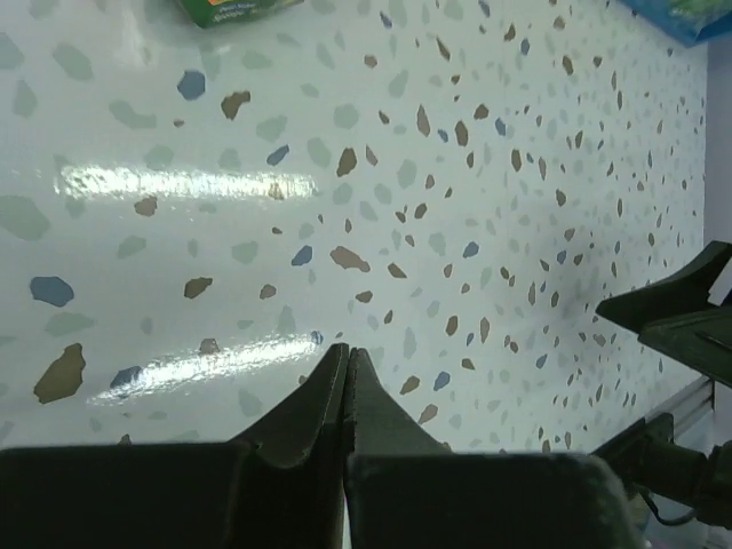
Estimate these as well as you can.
* **pixel (411, 96) depth:** 0.303 m
* **pixel (669, 227) depth from viewpoint:** 0.599 m
* **pixel (399, 461) camera range:** 0.032 m
* **distance from camera to pixel (571, 32):** 0.425 m
